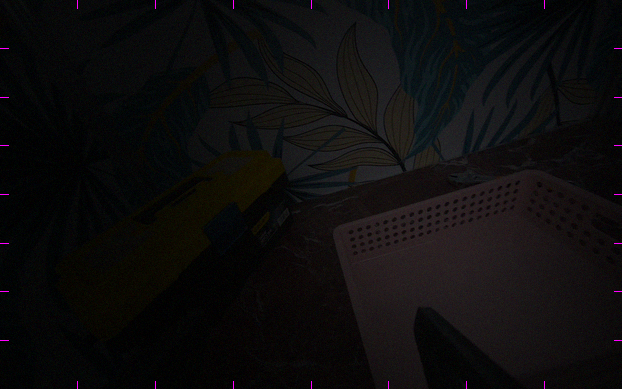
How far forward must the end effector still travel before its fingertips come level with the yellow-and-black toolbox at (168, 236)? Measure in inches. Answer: approximately 6.9 inches
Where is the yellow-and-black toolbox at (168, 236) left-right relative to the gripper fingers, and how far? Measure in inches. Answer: 7.5 inches to the left
